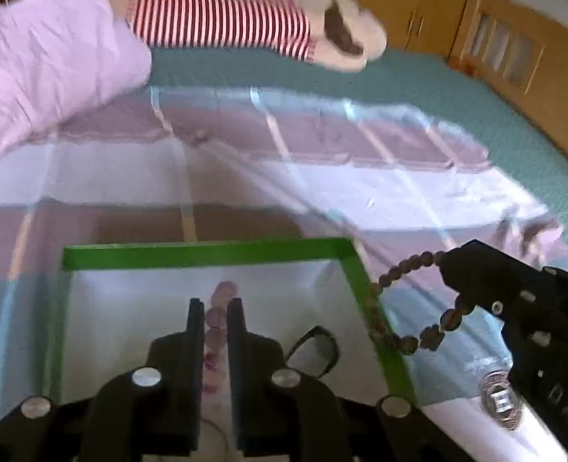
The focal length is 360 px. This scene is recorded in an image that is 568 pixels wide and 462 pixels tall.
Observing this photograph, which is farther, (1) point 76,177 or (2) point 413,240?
(2) point 413,240

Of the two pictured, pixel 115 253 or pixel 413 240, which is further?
pixel 413 240

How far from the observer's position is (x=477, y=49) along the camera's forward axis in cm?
134.9

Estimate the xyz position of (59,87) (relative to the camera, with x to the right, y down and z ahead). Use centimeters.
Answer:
(-34.0, -22.6, 44.2)

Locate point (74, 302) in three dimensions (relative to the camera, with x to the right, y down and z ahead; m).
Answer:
(-0.185, 0.067, 0.276)

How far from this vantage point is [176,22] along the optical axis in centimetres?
78.9

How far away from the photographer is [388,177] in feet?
1.907

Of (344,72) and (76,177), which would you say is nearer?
(76,177)

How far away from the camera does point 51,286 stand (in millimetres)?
305

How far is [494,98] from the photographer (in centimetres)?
123.5

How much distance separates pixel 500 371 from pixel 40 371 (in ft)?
1.658

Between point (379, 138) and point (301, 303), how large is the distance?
0.430 meters

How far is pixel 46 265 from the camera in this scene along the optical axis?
0.319 metres

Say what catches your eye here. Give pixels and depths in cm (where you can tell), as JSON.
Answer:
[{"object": "thin metal bangle", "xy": [197, 459]}, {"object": "pale pink bead bracelet", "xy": [217, 313]}, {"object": "red-striped shirt", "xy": [230, 17], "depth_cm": 84.4}, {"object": "green box", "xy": [206, 253], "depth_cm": 31.1}, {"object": "striped bedspread", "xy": [119, 174], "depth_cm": 44.1}]

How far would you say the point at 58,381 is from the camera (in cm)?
21.2

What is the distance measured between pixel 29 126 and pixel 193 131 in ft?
0.861

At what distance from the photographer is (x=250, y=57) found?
85.5 centimetres

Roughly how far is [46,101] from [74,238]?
0.822ft
